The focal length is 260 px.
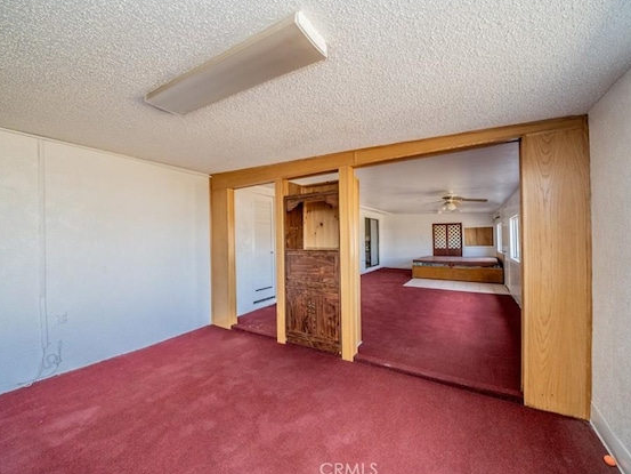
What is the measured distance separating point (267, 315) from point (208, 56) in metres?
3.72

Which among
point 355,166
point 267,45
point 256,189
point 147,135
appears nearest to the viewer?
point 267,45

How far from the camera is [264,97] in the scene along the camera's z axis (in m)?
1.67

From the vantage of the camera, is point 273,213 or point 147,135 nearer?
point 147,135

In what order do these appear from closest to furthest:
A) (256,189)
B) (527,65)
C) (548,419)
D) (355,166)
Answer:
(527,65) → (548,419) → (355,166) → (256,189)

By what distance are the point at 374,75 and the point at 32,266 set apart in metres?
3.23

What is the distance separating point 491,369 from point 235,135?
3.25 meters

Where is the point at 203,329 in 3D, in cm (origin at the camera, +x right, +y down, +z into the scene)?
(-162, 133, 372)

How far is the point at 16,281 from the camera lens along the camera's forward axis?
2.23 meters

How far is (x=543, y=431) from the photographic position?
1.73 meters

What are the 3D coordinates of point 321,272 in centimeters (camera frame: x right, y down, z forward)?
(6, 41, 299)

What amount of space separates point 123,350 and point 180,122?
2.57m

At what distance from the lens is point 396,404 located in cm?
201

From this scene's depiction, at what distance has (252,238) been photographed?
4.61m

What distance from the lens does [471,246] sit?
9527 mm

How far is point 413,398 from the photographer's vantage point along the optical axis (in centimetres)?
210

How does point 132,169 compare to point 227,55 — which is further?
point 132,169

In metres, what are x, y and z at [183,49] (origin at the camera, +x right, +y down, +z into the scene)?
(-0.64, -0.91, 1.24)

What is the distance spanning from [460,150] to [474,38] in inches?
52.3

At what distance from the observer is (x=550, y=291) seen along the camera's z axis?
196 cm

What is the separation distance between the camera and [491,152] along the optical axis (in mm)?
2958

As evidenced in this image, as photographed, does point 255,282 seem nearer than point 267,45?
No

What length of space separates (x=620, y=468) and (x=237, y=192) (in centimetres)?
459
